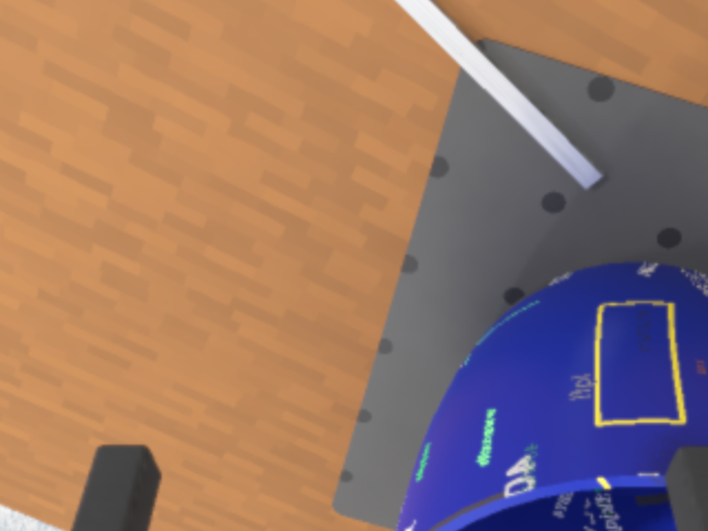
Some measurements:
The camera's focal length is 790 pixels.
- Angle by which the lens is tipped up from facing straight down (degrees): 36
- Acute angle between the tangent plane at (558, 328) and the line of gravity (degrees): 9
